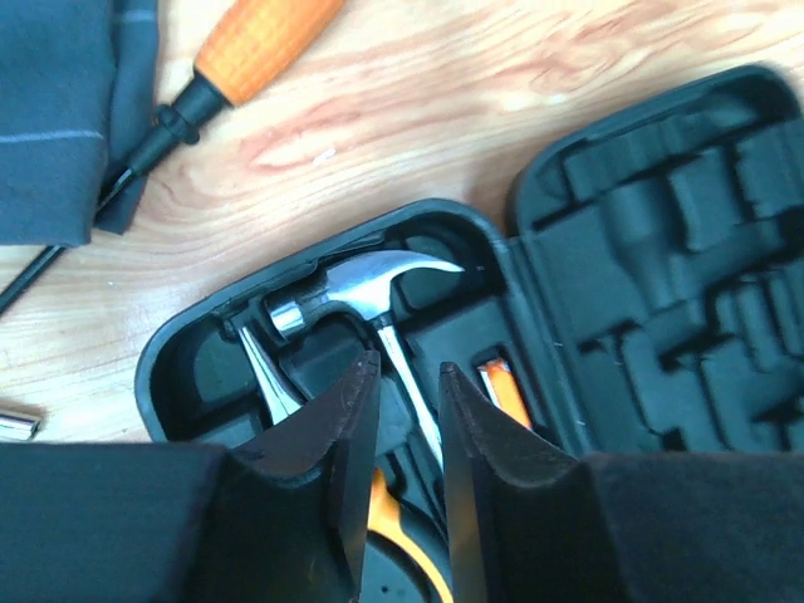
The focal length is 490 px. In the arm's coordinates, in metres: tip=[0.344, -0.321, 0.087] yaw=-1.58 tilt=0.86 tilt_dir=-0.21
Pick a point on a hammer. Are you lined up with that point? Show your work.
Hammer: at (356, 288)
Spot straight below the gripper: (384, 349)
Offset right in the image ≈ -0.011 m
Offset up in the image ≈ 0.023 m
Image right, in the arm's axes = (cos(yaw), sin(yaw)) = (cos(-1.58), sin(-1.58)) = (-0.009, -1.000)
Image up, in the arm's axes = (-sin(yaw), cos(yaw)) = (1.000, -0.009)
Move = offset right × image right + offset up × image up = -0.011 × (-0.009, -1.000) + 0.023 × (1.000, -0.009) = (0.023, 0.011) m
Target = tip + move = (0.344, -0.321) + (0.023, 0.011) = (0.367, -0.310) m
Distance to move = √(0.023² + 0.011²) = 0.025 m
Lined up (within 0.02 m)? 0.025 ≥ 0.02, so no
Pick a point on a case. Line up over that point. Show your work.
Case: at (637, 300)
Spot straight below the gripper: (384, 349)
Offset right in the image ≈ 0.117 m
Offset up in the image ≈ 0.020 m
Image right, in the arm's axes = (cos(yaw), sin(yaw)) = (cos(-1.58), sin(-1.58)) = (-0.009, -1.000)
Image up, in the arm's axes = (-sin(yaw), cos(yaw)) = (1.000, -0.009)
Move = offset right × image right + offset up × image up = 0.117 × (-0.009, -1.000) + 0.020 × (1.000, -0.009) = (0.019, -0.117) m
Target = tip + move = (0.344, -0.321) + (0.019, -0.117) = (0.363, -0.438) m
Distance to move = √(0.019² + (-0.117)²) = 0.119 m
Lined up before moving (within 0.02 m)? 0.119 ≥ 0.02, so no
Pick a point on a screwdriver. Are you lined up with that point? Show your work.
Screwdriver: at (260, 37)
Spot straight below the gripper: (384, 349)
Offset right in the image ≈ -0.047 m
Offset up in the image ≈ 0.110 m
Image right, in the arm's axes = (cos(yaw), sin(yaw)) = (cos(-1.58), sin(-1.58)) = (-0.009, -1.000)
Image up, in the arm's axes = (-sin(yaw), cos(yaw)) = (1.000, -0.009)
Move = offset right × image right + offset up × image up = -0.047 × (-0.009, -1.000) + 0.110 × (1.000, -0.009) = (0.110, 0.046) m
Target = tip + move = (0.344, -0.321) + (0.110, 0.046) = (0.454, -0.275) m
Distance to move = √(0.110² + 0.046²) = 0.119 m
Lined up (within 0.02 m)? 0.119 ≥ 0.02, so no
